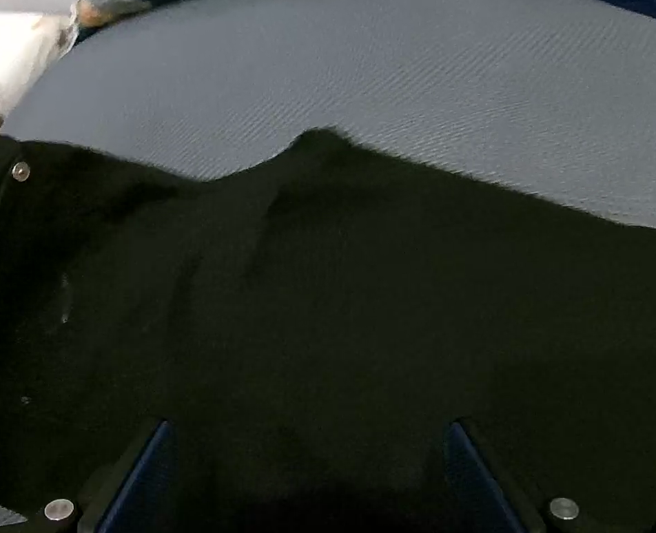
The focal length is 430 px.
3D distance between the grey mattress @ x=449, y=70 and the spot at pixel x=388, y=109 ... 6.6 cm.
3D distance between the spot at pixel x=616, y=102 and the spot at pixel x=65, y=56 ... 70.9 cm.
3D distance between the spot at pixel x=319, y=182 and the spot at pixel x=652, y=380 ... 18.9 cm.
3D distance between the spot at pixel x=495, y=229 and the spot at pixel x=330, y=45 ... 22.6 cm.
